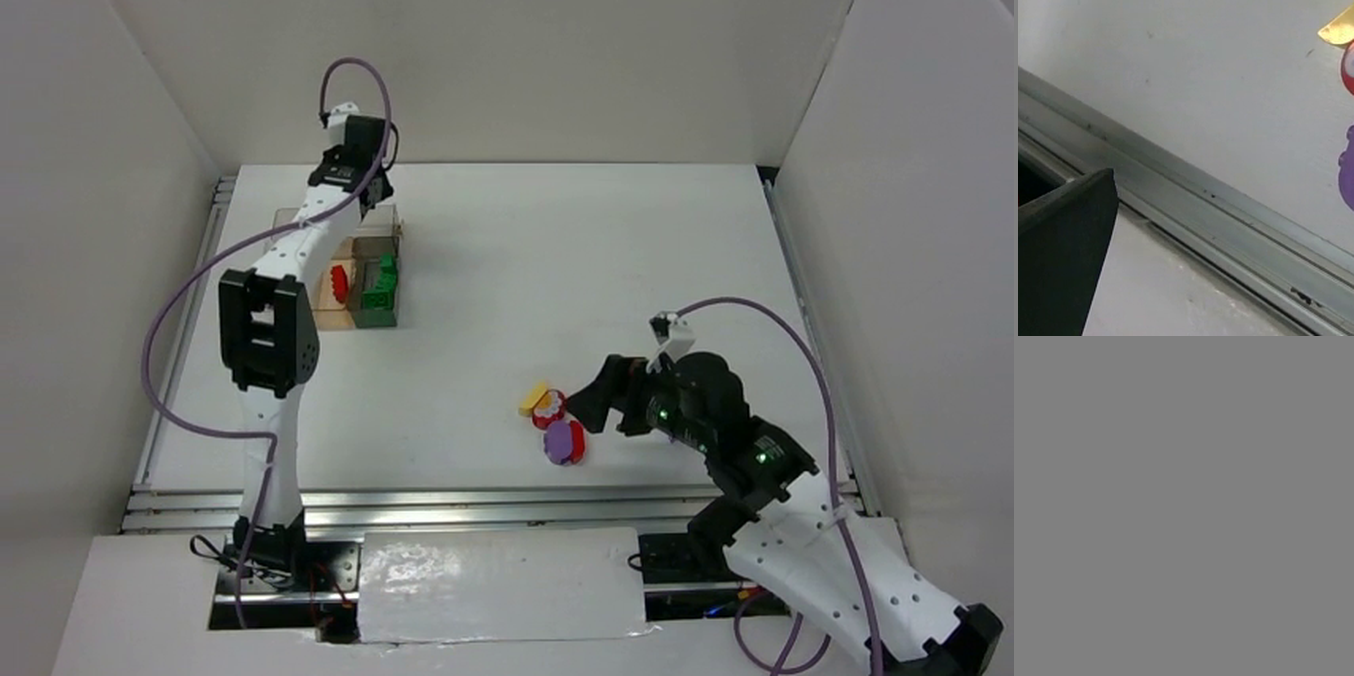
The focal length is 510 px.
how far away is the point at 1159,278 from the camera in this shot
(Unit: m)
0.416
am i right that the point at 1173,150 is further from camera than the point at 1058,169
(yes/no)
No
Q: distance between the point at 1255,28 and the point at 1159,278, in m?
0.206
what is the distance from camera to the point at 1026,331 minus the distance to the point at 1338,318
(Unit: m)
-0.216
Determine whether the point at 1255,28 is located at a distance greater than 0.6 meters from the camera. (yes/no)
No
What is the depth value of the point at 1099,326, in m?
0.476
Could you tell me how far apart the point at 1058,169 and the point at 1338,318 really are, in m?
0.311
